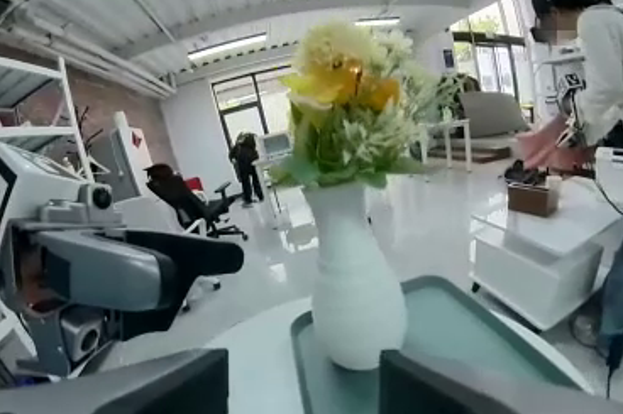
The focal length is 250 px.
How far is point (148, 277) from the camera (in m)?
0.10
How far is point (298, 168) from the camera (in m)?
0.20
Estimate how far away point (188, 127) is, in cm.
457.7
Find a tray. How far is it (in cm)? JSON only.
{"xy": [451, 325], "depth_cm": 28.0}
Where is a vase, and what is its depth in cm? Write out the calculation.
Location: (361, 313)
Opposite edges: (317, 278), (394, 274)
Size in pixels = sqrt((394 - 317)**2 + (278 - 274)**2) = 77 px
Actual size ~ 7.5 cm
Distance = focal length * actual size / size in pixels = 250 * 7.5 / 77 = 24.4 cm
